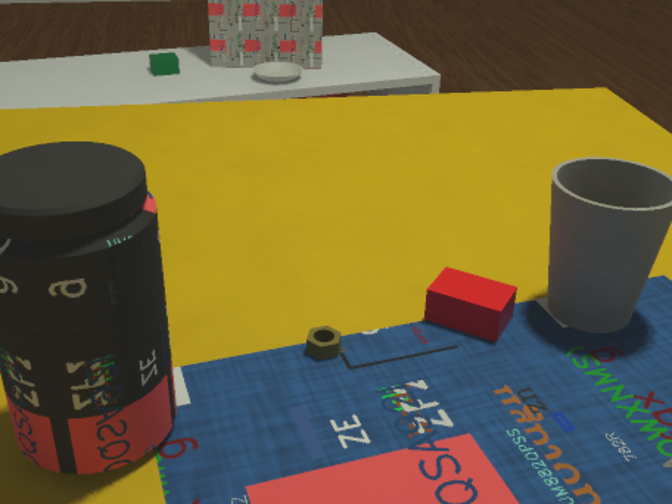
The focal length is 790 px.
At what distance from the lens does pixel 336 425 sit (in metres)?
0.42

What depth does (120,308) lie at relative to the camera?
13.66 inches

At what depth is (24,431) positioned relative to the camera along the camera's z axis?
37.8 centimetres

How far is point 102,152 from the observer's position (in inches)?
14.40

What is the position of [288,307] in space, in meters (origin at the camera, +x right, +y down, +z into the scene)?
(-0.032, 0.036, 0.520)

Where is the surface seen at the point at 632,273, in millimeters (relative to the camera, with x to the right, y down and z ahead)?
(177, 13, 476)

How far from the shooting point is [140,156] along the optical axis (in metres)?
0.73

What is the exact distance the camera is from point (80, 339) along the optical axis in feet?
1.13

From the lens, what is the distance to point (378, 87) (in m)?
1.36

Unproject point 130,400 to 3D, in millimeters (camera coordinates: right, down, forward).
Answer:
(-97, 70, 372)

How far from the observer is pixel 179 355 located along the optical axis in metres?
0.47

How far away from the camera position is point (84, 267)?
0.33 m

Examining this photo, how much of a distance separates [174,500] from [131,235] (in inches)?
5.17
